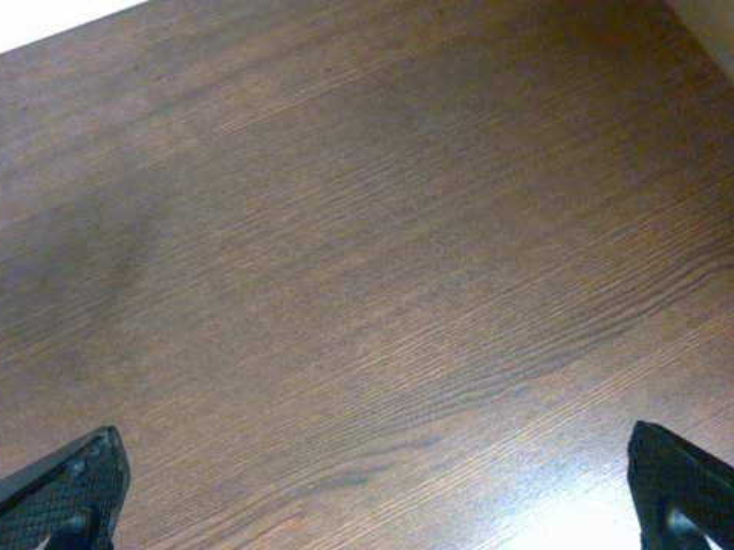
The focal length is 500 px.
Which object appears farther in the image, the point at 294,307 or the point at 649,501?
the point at 294,307

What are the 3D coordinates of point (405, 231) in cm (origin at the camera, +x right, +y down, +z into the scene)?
(2.9, -3.3, 37.4)

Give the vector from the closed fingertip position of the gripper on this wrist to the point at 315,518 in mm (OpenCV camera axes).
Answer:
(-32, 121, 221)

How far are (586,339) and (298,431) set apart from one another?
0.214m

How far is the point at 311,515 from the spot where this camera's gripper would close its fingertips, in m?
0.254

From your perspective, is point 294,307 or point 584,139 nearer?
point 294,307

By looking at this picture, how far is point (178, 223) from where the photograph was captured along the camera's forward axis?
36.5cm

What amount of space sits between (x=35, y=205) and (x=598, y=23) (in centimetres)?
49.2

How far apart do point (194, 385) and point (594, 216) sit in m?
0.322

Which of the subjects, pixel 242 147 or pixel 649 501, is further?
pixel 242 147

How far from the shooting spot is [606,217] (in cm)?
38.8

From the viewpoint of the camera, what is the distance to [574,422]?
0.342 m

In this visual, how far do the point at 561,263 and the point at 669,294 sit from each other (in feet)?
0.275

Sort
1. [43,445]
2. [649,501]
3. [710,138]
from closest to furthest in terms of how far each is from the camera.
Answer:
[649,501], [43,445], [710,138]

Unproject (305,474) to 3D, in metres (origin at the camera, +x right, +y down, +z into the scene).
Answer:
(-0.040, 0.130, 0.323)

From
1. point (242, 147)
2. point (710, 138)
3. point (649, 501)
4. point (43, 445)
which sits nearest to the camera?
point (649, 501)

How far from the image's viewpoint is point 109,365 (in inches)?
13.16

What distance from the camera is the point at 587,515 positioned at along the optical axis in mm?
326

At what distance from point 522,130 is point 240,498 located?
34.6 centimetres

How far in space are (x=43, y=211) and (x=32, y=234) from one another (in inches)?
0.74

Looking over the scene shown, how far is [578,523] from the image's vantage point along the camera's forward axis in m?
0.324

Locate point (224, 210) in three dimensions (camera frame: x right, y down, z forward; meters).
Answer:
(-0.107, -0.049, 0.370)

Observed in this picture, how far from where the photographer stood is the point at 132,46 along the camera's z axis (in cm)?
40.6

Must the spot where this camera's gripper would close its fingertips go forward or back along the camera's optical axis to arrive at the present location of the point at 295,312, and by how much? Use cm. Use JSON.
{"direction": "forward", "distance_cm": 25.7}

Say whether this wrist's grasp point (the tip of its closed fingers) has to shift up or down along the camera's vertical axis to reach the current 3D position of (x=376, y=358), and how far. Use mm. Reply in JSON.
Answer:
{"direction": "down", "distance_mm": 24}

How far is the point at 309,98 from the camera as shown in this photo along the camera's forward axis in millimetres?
402

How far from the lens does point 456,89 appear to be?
413 mm
